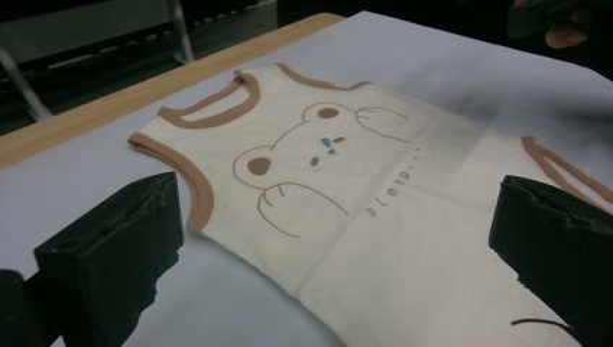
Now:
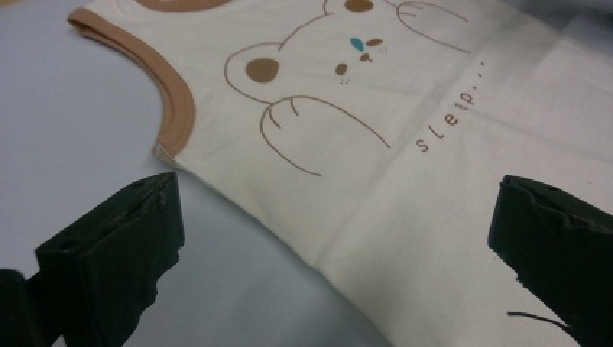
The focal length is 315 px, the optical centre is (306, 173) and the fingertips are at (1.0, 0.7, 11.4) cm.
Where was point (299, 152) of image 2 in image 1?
[285, 221]
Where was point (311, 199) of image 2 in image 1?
[293, 252]
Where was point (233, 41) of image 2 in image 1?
[239, 146]
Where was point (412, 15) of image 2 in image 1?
[367, 117]
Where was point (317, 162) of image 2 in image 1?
[297, 228]
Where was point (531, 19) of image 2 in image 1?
[454, 114]
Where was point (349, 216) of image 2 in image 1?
[318, 262]
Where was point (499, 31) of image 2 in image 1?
[430, 124]
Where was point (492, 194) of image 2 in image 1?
[420, 242]
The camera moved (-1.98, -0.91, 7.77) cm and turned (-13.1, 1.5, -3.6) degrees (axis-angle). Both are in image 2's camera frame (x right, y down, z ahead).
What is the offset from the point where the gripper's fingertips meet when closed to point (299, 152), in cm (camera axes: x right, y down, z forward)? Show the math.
In image 1: (285, 221)
Lens distortion: small
With the camera's turn undone = (285, 221) rotated by (13.1, -1.5, 3.6) degrees = (276, 147)
Disparity in x = 276 - 299 = -23 px
Pixels from centre = 276 - 306 = -30 px
Depth = (focal length * move right - pixels from centre * move ahead) / disparity = (315 * (-1.98) - (-30) * 7.77) / (-23) = (-623.7 - (-233.1)) / (-23) = -390.6 / (-23) = 17.0 cm
Right of the camera = (x - centre x) * depth / focal length = (299 - 306) * 17.0 / 315 = -0.4 cm
Down from the camera = (y - centre y) * depth / focal length = (152 - 173) * 17.0 / 315 = -1.1 cm
Offset = (right, down, depth) - fingertips = (-0.4, -1.1, 17.0) - (1.0, 0.7, 11.4) = (-1.4, -1.8, 5.6) cm
Would closing now pinch that exact spot? no
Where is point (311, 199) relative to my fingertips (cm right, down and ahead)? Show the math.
In image 1: (293, 252)
Lens distortion: small
With the camera's turn undone = (293, 252) rotated by (13.1, -1.5, 3.6) degrees = (283, 177)
Disparity in x = 283 - 311 = -28 px
Pixels from centre = 283 - 306 = -23 px
Depth = (focal length * move right - pixels from centre * move ahead) / disparity = (315 * (-1.98) - (-23) * 7.77) / (-28) = (-623.7 - (-178.71)) / (-28) = -444.99 / (-28) = 15.9 cm
Right of the camera = (x - centre x) * depth / focal length = (311 - 306) * 15.9 / 315 = 0.3 cm
Down from the camera = (y - centre y) * depth / focal length = (199 - 173) * 15.9 / 315 = 1.3 cm
Offset = (right, down, depth) - fingertips = (0.3, 1.3, 15.9) - (1.0, 0.7, 11.4) = (-0.7, 0.6, 4.5) cm
Would closing now pinch that exact spot? no
